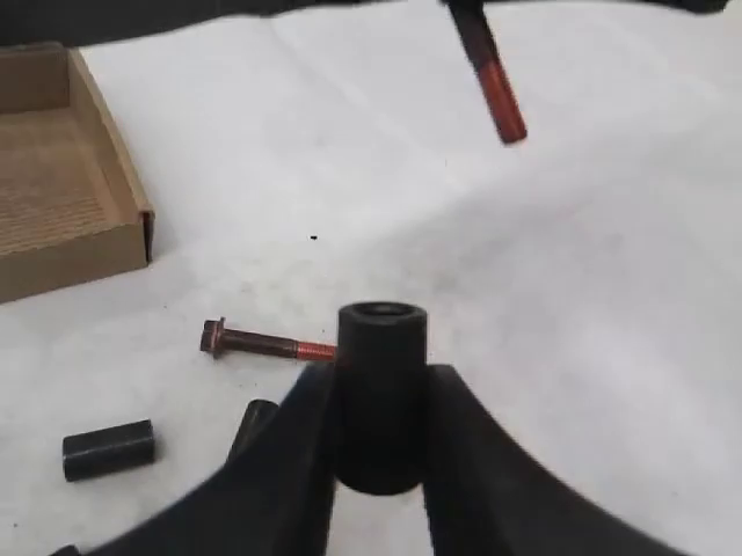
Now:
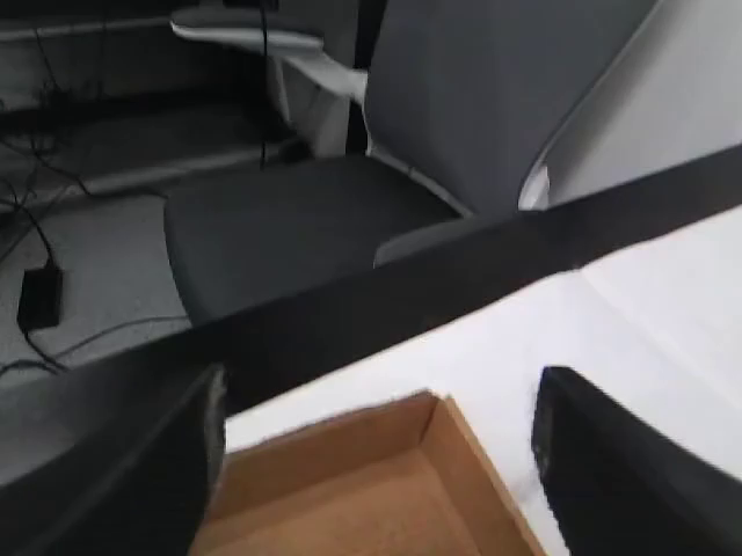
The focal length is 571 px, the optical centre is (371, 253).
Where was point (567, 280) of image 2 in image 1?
[258, 24]
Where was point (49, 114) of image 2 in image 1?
out of view
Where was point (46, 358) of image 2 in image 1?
out of view
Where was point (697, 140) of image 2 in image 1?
out of view
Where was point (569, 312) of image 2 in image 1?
[250, 44]
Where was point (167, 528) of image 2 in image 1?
on the gripper
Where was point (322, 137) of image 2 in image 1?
out of view
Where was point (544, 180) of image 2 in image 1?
out of view
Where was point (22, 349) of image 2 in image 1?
out of view
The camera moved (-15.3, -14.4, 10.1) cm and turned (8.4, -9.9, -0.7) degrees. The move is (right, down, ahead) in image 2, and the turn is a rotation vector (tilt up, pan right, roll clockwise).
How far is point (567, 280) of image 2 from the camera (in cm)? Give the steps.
In image 1: (258, 24)
Lens distortion: small
Corrected for the turn = (258, 24) rotated by (-8.4, 9.9, 0.7) degrees = (363, 119)
Shift in x = 363 - 567 = -204 px
Pixels from centre = 363 - 371 = -8 px
Depth = (focal length × move right - pixels from centre × move ahead) / shift = (571 × (-15.3) - (-8) × 10.1) / (-204) = (-8736.3 - (-80.8)) / (-204) = -8655.5 / (-204) = 42.4 cm
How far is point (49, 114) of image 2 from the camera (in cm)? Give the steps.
In image 1: out of view, so can't triangulate
Estimated depth ≈ 172.6 cm
